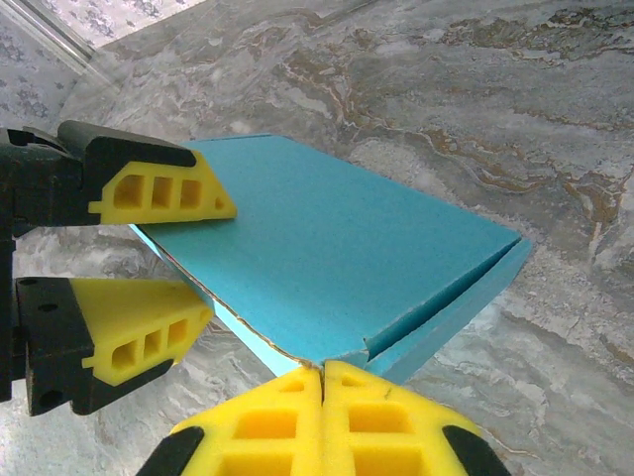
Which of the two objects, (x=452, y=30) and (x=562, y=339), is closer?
(x=562, y=339)

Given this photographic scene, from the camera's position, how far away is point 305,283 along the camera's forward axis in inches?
4.81

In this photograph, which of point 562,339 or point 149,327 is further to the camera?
point 562,339

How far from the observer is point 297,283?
12.2 centimetres

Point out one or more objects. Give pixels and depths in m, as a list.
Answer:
- box (337, 243): 0.145 m

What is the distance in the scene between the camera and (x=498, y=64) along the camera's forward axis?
0.26m

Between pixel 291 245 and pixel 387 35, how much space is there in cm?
26.7

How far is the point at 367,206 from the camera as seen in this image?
178 millimetres

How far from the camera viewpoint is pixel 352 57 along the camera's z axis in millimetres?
339

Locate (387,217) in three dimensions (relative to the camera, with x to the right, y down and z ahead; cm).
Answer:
(3.0, -0.9, 16.9)

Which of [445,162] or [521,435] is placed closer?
[521,435]

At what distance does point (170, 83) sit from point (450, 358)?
1.511 feet

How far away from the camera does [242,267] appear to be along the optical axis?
12.8 centimetres

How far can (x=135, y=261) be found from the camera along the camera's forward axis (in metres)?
0.36

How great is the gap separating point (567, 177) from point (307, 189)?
0.14 meters

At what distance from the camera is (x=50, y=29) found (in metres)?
0.64

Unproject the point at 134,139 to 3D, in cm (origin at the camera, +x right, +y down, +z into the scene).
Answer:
(-5.6, -3.0, 11.7)
